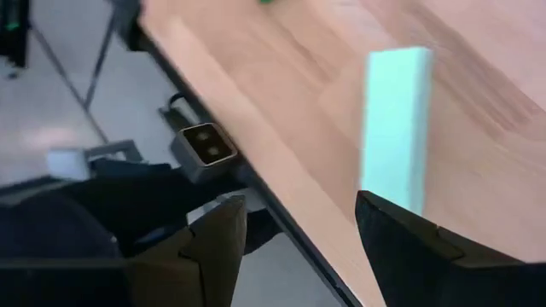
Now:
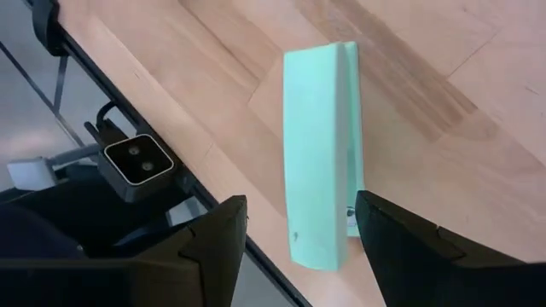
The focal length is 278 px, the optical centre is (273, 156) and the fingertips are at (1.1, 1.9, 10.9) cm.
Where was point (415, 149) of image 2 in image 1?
[478, 146]
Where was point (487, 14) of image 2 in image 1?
out of view
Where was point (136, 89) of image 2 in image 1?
[207, 82]
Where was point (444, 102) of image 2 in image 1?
[510, 106]
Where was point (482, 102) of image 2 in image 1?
out of view
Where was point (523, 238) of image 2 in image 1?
out of view
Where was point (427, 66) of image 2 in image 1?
[499, 76]
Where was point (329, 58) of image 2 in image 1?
[411, 62]
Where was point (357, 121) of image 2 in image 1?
[426, 120]
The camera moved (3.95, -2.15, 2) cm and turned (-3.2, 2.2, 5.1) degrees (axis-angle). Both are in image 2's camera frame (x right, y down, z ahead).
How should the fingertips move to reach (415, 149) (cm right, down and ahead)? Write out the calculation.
In image 1: (478, 146)
Lens distortion: small
Corrected for the turn = (478, 146) rotated by (3.2, -2.2, -5.1) degrees = (461, 114)
Disparity in x = 461 - 415 = 46 px
Pixels from centre = 461 - 273 = 188 px
Depth = (focal length × move right - pixels from centre × move ahead) / disparity = (278 × 3.95 - 188 × 2) / 46 = (1098.1 - 376) / 46 = 722.1 / 46 = 15.7 cm
Right of the camera = (x - centre x) × depth / focal length = (415 - 273) × 15.7 / 278 = 8.0 cm
Down from the camera = (y - centre y) × depth / focal length = (149 - 156) × 15.7 / 278 = -0.4 cm
From the fingertips = (right, down, depth) - fingertips = (8.0, -0.4, 15.7) - (1.1, 1.9, 10.9) = (6.9, -2.3, 4.8) cm
Between the fingers? no
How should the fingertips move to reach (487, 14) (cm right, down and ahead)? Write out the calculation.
In image 1: out of view, so can't triangulate
Depth ≈ 12.0 cm
Right of the camera = (x - centre x) × depth / focal length = (487 - 273) × 12.0 / 278 = 9.2 cm
Down from the camera = (y - centre y) × depth / focal length = (14 - 156) × 12.0 / 278 = -6.1 cm
From the fingertips = (right, down, depth) - fingertips = (9.2, -6.1, 12.0) - (1.1, 1.9, 10.9) = (8.1, -8.0, 1.1) cm
Between the fingers? no
